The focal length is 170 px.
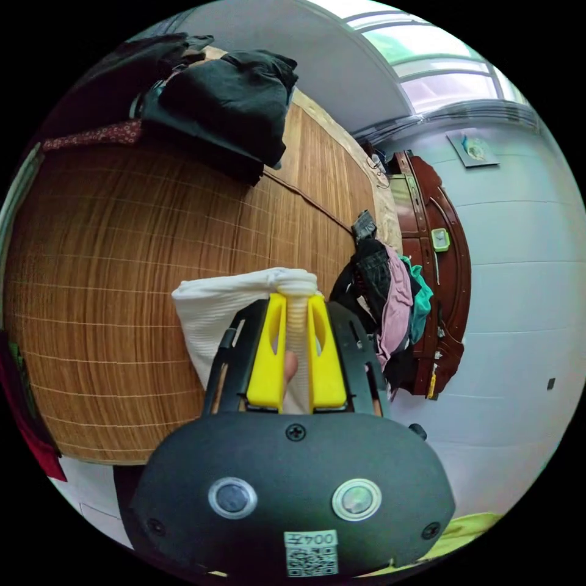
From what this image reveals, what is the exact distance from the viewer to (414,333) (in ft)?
3.581

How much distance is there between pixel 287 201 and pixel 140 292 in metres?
0.460

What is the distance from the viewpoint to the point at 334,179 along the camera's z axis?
69.2cm

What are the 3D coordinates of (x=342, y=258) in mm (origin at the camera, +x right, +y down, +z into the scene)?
(198, -173, 703)

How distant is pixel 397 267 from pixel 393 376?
2.652 feet

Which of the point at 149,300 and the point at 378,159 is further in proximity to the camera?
the point at 378,159

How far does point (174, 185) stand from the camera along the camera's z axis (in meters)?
0.264

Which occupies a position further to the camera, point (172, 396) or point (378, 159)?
point (378, 159)

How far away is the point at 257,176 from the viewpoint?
0.365 meters

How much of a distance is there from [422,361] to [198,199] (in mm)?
1652

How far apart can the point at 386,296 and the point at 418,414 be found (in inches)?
58.38

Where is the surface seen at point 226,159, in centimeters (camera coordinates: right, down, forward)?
(-15.2, -30.4, 28.2)

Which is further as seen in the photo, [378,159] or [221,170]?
[378,159]

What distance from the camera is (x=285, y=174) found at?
0.475m

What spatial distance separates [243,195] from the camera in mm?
383

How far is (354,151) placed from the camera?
93.0 cm

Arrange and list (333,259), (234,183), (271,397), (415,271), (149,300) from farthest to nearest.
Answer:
(415,271) → (333,259) → (234,183) → (149,300) → (271,397)

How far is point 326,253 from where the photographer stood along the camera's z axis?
624 millimetres

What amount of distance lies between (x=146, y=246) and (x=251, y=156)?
0.279m

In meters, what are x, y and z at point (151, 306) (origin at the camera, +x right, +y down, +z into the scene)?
(-0.266, 0.012, 0.251)

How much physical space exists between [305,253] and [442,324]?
1365mm

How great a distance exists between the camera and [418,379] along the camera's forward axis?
3.702 ft

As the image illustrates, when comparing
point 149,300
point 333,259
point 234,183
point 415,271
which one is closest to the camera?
point 149,300
